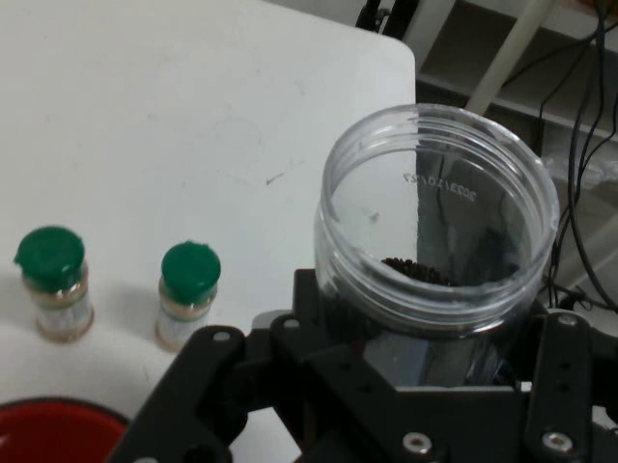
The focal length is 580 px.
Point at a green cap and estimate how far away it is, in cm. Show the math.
Pixel: (189, 265)
Endpoints: (191, 242), (191, 303)
Apparent size = 303 − 242 = 61 px
Actual size ≈ 3.8 cm
Depth = focal length × actual size / apparent size = 580 × 3.8 / 61 = 36.1 cm
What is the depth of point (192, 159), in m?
0.531
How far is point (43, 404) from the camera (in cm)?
33.5
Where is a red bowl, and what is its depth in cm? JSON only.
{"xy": [42, 429], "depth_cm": 34.0}
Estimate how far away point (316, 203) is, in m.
0.537
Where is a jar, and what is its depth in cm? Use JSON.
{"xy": [50, 253], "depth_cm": 34.1}
